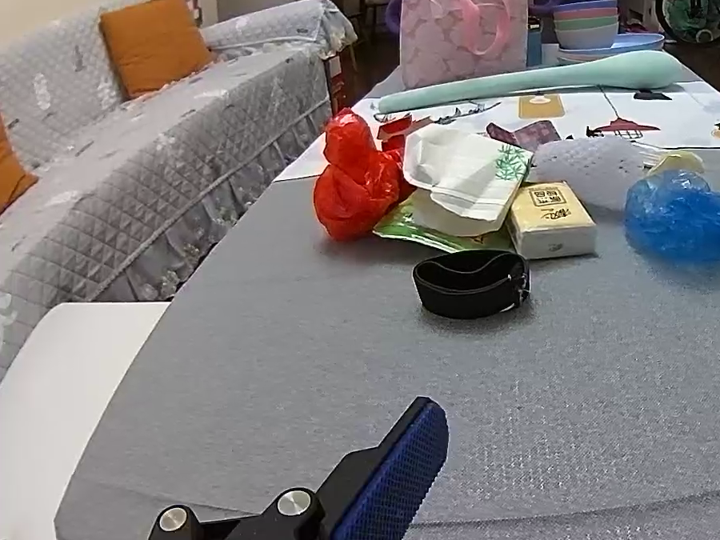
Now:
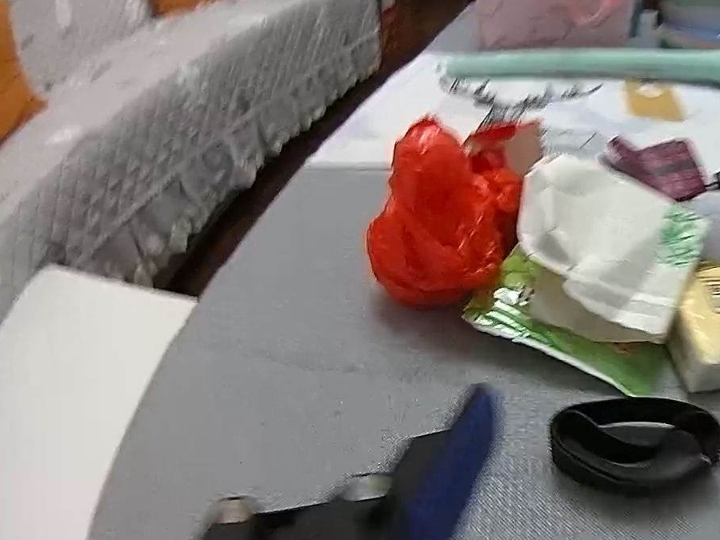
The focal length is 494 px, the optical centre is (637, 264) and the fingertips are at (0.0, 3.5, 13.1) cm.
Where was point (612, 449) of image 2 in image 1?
[450, 278]
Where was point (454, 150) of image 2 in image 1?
[362, 125]
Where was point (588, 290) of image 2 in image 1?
[445, 197]
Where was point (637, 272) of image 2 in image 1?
[479, 186]
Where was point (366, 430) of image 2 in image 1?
[308, 307]
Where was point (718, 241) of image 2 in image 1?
[553, 171]
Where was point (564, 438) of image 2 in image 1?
[421, 278]
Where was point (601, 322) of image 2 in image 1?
[456, 218]
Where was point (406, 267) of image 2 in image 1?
[335, 205]
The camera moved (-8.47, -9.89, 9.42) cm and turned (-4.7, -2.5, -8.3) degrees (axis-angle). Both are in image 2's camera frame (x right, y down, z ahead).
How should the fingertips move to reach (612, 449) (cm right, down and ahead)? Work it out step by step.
In image 1: (450, 278)
Lens distortion: small
Corrected for the turn = (450, 278) rotated by (4.7, 2.5, 8.3) degrees = (476, 212)
Shift in y = 212 - 449 = -237 px
Pixels from centre = 212 - 264 = -52 px
Depth = (focal length * move down - pixels from centre * move ahead) / shift = (494 * (-9.89) - (-52) * 9.42) / (-237) = (-4885.66 - (-489.84)) / (-237) = -4395.82 / (-237) = 18.5 cm
Right of the camera ≈ -1.0 cm
Down from the camera ≈ 7.3 cm
Offset = (right, down, depth) - fingertips = (-1.0, 7.3, 18.5) - (0.0, 3.5, 13.1) = (-1.0, 3.8, 5.4) cm
Would the fingertips close on that exact spot? no
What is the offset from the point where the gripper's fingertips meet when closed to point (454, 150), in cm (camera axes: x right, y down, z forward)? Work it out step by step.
In image 1: (362, 125)
Lens distortion: too large to triangulate
Estimated depth ≈ 20.5 cm
Right of the camera ≈ -8.1 cm
Down from the camera ≈ -5.0 cm
Offset = (right, down, depth) - fingertips = (-8.1, -5.0, 20.5) - (0.0, 3.5, 13.1) = (-8.1, -8.5, 7.4) cm
Would the fingertips close on that exact spot? no
